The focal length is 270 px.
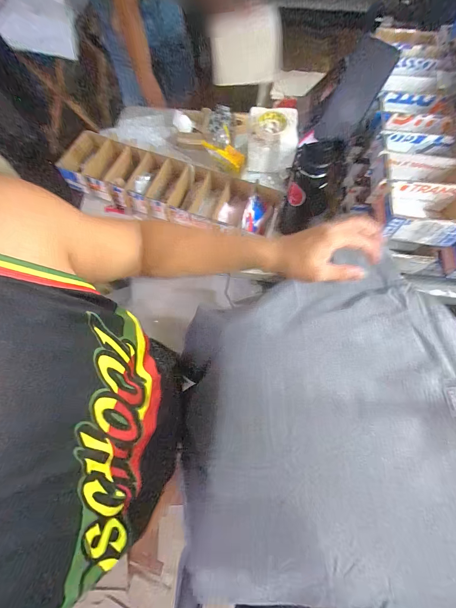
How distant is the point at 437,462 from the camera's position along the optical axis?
396 millimetres

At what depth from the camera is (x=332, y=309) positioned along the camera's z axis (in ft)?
1.812

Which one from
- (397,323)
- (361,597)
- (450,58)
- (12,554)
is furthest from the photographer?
(450,58)

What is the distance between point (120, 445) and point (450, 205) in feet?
2.396

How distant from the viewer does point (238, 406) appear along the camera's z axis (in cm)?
49.6

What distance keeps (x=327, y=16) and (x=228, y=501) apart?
1.873 meters

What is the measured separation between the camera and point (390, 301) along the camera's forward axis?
53.4 cm

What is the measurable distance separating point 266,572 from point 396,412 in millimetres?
296

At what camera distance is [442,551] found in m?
0.370

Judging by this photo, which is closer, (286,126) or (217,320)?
(217,320)

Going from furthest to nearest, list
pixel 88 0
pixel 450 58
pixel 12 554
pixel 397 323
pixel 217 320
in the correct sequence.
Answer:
pixel 88 0, pixel 450 58, pixel 217 320, pixel 397 323, pixel 12 554

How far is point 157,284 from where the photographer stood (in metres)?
1.145

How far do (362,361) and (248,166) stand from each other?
26.27 inches

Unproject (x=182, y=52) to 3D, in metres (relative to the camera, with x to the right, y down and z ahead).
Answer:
(-0.191, -1.062, 1.103)

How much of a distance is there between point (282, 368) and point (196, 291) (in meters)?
0.705

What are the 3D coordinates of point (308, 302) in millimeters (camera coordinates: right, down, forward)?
(168, -4, 569)

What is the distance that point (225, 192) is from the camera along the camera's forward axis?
2.574 ft

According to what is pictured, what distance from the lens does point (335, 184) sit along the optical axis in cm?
77.5

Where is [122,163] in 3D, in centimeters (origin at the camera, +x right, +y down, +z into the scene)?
(-31.9, -42.5, 80.7)

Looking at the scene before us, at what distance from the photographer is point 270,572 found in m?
0.401

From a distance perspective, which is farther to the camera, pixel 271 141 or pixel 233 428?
pixel 271 141

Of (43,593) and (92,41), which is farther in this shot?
(92,41)

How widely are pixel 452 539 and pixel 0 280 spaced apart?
0.584 metres
